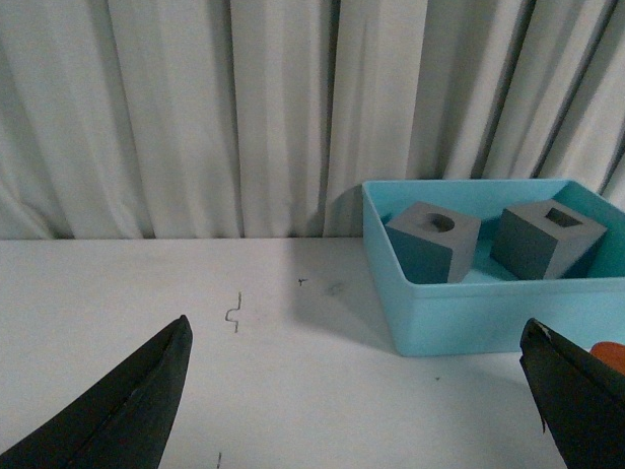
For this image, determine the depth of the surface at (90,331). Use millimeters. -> roughly 463 millimetres
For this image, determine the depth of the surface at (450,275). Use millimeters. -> roughly 477 millimetres
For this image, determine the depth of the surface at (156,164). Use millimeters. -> roughly 543 millimetres
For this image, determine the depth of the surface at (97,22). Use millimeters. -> roughly 449 millimetres
